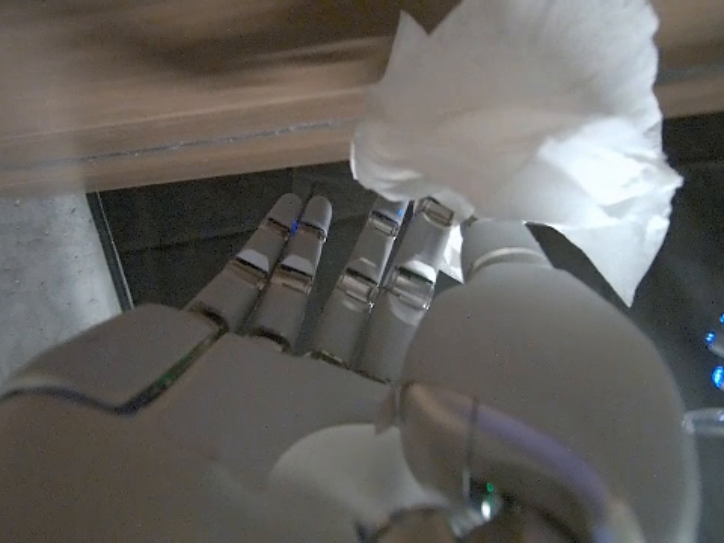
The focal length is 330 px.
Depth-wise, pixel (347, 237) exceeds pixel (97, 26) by 49.4 cm.
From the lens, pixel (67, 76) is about 11.7 cm away.
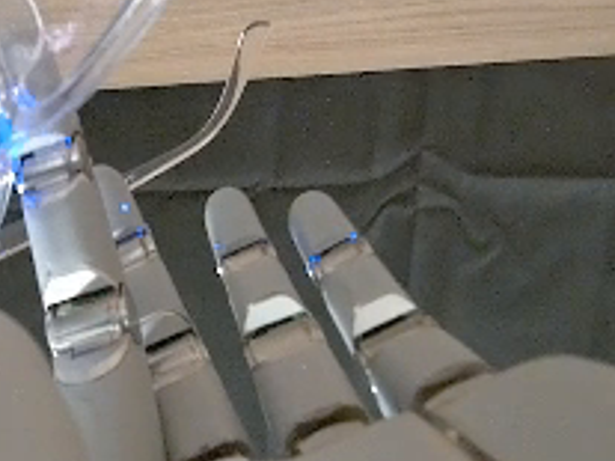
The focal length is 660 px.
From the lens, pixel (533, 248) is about 47.4 cm away.
